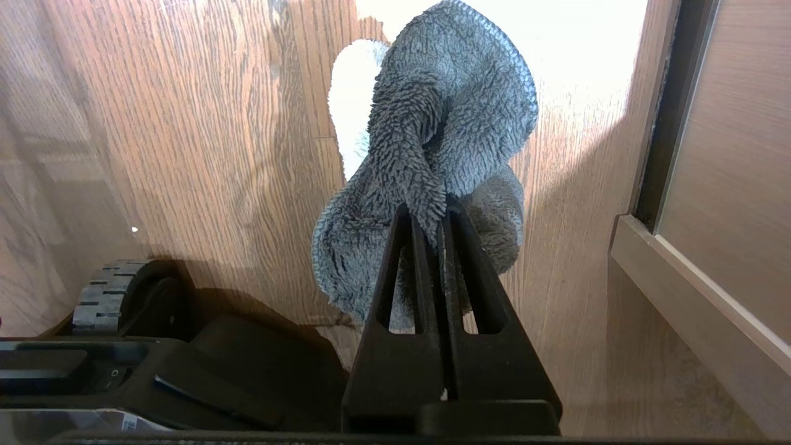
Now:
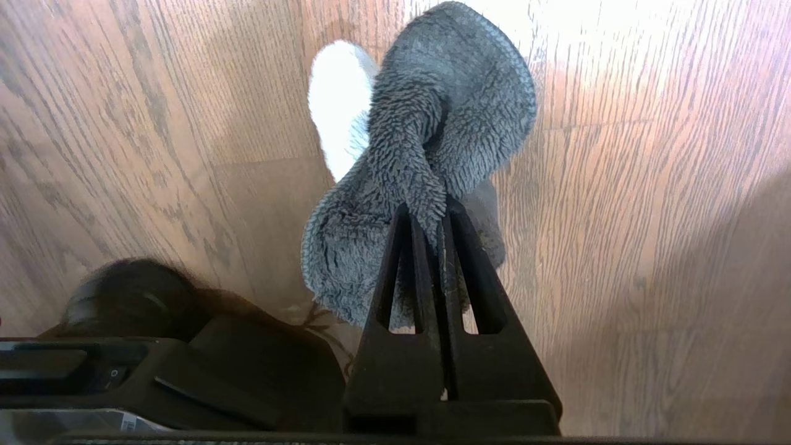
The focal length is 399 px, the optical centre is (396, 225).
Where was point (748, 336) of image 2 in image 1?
[563, 350]
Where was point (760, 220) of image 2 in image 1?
[548, 236]
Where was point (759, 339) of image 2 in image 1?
[573, 353]
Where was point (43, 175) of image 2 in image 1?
out of view
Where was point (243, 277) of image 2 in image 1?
[54, 272]
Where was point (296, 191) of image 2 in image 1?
[86, 191]
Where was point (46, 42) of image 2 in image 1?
out of view
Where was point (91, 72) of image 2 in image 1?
out of view
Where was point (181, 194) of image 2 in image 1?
out of view
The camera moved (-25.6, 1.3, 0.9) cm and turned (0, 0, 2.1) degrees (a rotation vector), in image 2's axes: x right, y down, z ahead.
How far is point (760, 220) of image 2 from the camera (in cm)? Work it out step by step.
Match in image 1: (548, 236)
Lens distortion: small
Without the rotation = (548, 236) rotated by (0, 0, -2.1) degrees = (548, 230)
Shift in x = 548 - 760 = -212 px
Pixels from centre = 548 - 396 = 152 px
Depth = (focal length * move right - pixels from centre * move ahead) / shift = (399 * (-25.6) - 152 * 0.9) / (-212) = (-10214.4 - 136.8) / (-212) = -10351.2 / (-212) = 48.8 cm
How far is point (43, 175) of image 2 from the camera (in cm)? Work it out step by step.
Match in image 1: out of view, so can't triangulate
Depth: about 46.1 cm
